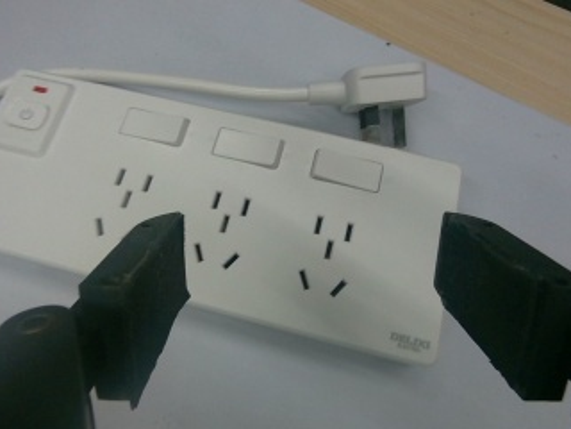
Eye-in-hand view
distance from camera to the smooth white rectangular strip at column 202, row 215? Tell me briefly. About 16.1 centimeters.
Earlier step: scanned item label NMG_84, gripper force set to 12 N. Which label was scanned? NMG_84
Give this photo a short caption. Gripper poised over a white power strip
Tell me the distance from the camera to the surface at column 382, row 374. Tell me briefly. Close to 16.3 centimeters.
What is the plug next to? The plug is next to the top edge of the power strip.
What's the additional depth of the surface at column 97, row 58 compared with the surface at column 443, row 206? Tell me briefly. 5.1 centimeters.
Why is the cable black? It isn't; the cable is white.
